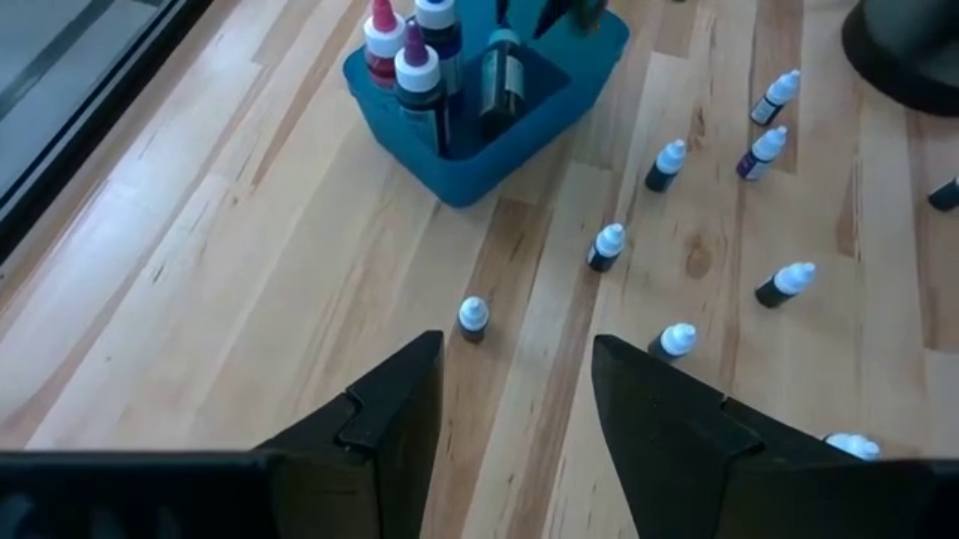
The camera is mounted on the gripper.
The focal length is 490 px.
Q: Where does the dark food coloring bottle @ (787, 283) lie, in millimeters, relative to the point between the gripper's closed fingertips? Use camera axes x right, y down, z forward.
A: (185, -13, 200)
